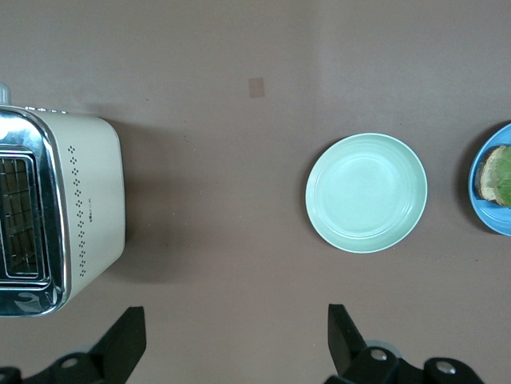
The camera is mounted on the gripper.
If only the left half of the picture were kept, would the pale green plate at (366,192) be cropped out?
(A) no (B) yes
(B)
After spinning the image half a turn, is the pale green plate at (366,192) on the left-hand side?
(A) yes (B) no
(A)
